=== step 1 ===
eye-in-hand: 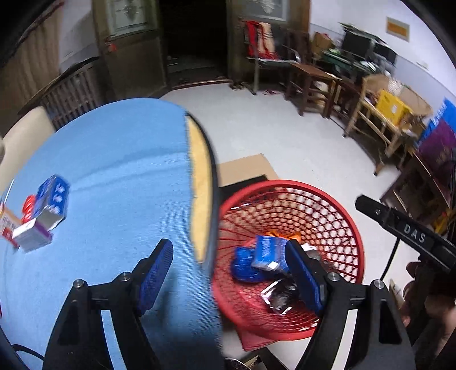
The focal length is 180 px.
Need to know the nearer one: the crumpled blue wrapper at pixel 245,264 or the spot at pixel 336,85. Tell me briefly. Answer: Should be the crumpled blue wrapper at pixel 245,264.
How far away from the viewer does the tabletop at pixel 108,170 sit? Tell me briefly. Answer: Looks like 24.0 centimetres.
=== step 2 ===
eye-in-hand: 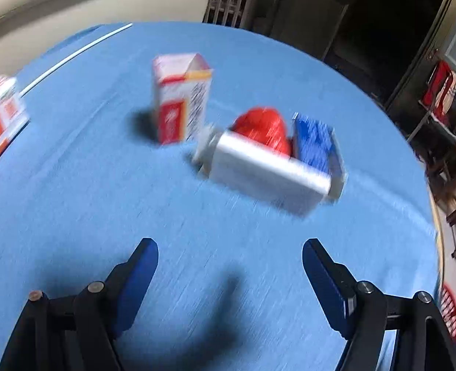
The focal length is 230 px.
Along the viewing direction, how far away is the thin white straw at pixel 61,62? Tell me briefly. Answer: The depth is 28.5 centimetres.
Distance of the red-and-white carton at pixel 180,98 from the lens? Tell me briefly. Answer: Around 18.4 centimetres.
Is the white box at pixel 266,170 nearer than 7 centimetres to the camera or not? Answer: No.
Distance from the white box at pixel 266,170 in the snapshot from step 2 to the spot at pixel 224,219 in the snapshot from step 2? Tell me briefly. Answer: About 5.2 centimetres, straight-line.
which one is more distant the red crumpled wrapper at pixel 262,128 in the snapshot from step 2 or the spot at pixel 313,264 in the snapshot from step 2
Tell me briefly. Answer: The red crumpled wrapper at pixel 262,128 in the snapshot from step 2 is more distant.
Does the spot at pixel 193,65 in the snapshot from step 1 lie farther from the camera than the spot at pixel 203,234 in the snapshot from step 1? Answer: Yes.
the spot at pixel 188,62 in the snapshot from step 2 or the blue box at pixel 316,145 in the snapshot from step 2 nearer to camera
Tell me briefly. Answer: The spot at pixel 188,62 in the snapshot from step 2, I think.
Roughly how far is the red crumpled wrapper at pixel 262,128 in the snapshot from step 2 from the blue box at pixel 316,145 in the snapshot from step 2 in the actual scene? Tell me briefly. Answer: About 5.7 centimetres.
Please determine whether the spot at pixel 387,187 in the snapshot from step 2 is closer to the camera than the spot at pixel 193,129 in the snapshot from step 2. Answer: No.
